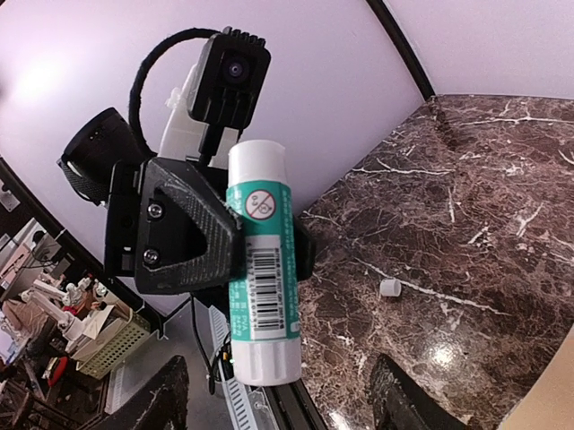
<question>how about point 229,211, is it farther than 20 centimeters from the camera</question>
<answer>no</answer>
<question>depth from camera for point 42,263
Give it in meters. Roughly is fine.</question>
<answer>around 0.76 meters</answer>
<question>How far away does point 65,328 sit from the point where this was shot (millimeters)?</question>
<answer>around 1013 millimeters</answer>
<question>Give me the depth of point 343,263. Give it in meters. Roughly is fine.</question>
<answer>around 0.51 meters</answer>
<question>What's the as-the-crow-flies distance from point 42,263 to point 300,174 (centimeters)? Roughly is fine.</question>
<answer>around 83 centimeters</answer>
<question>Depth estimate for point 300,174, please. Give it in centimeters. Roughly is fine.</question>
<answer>around 76 centimeters</answer>
